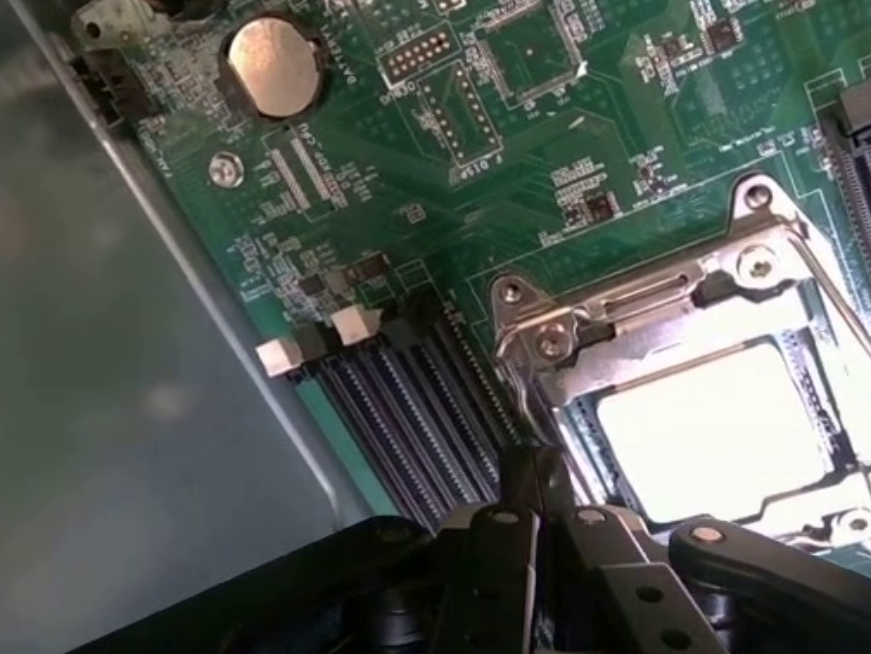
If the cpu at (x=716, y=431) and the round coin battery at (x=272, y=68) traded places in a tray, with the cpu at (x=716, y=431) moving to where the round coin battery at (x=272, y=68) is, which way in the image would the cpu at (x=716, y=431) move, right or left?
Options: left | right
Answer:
left
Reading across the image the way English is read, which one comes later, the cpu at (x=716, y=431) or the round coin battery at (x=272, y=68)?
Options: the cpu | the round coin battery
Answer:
the cpu
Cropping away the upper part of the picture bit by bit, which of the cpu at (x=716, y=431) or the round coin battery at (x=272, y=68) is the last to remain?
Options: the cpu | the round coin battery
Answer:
the cpu
